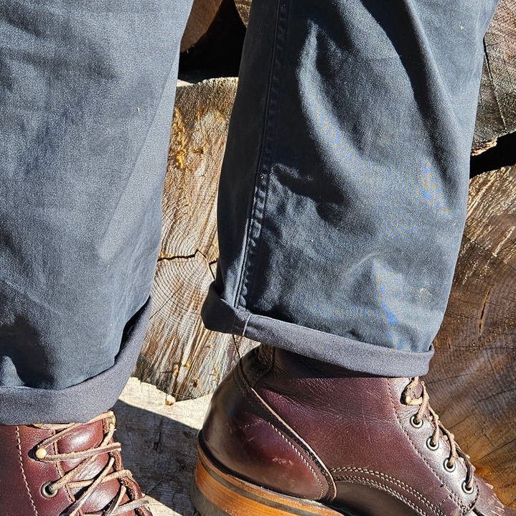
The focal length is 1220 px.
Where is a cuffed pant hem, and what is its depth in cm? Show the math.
Position in the image: (313, 341)
Opposite edges: (202, 311), (425, 371)
Size in pixels = √((425 − 202)² + (371 − 311)²) = 231 px
Real size ≈ 15.0 cm
Depth = focal length × real size / size in pixels = 1220 × 15.0 / 231 = 79.2 cm
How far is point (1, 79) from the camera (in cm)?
61.3
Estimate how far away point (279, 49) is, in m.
0.724
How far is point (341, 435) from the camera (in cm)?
85.4
